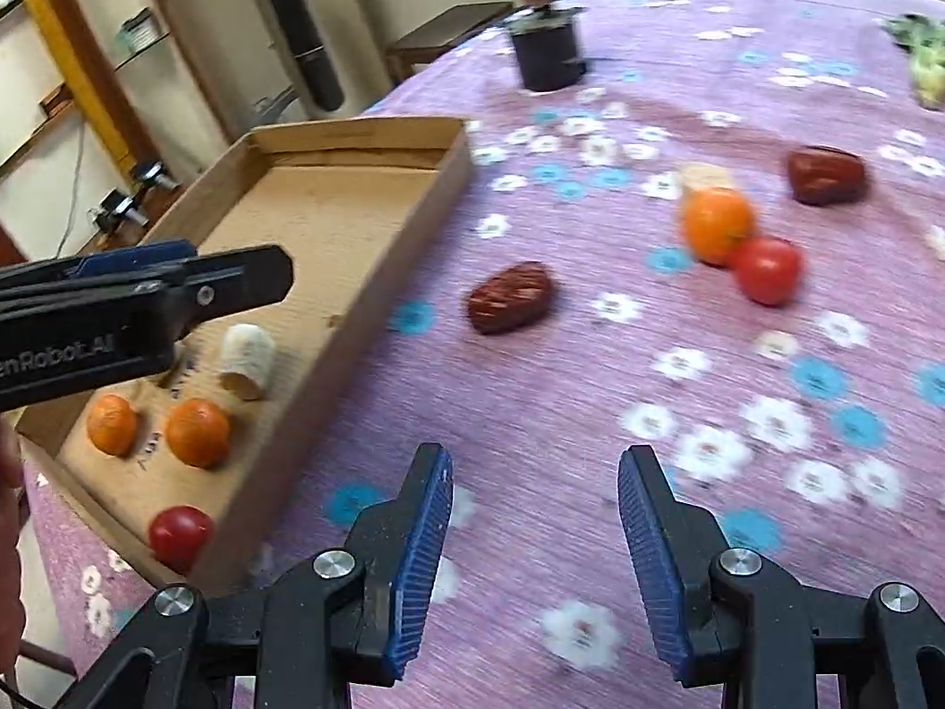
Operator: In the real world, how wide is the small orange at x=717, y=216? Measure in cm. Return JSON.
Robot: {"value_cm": 3}
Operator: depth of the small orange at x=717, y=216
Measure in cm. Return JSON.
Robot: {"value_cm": 24}
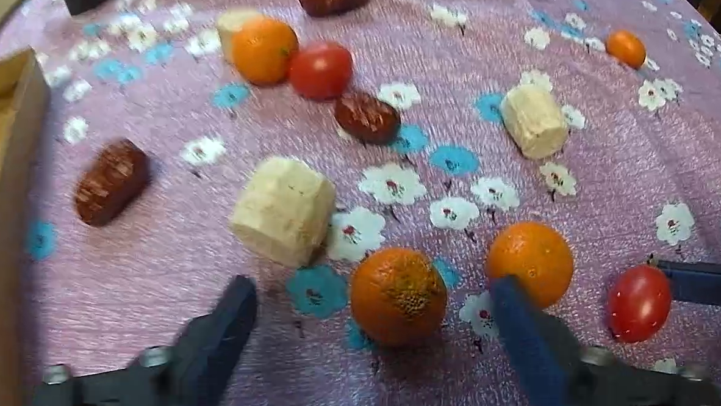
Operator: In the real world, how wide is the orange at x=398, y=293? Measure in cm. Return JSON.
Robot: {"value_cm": 3}
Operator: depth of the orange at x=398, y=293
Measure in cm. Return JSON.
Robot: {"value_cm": 11}
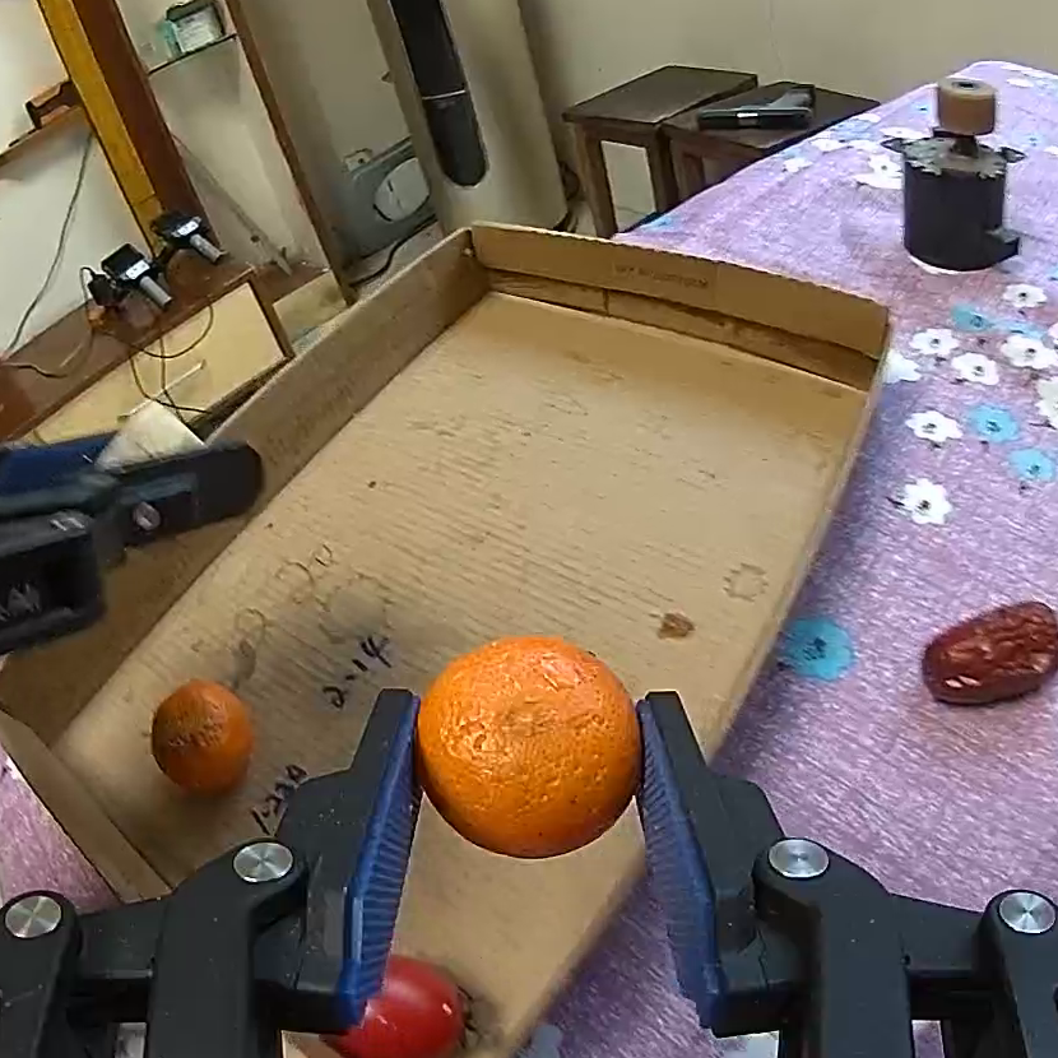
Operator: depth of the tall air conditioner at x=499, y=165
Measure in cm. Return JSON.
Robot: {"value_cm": 187}
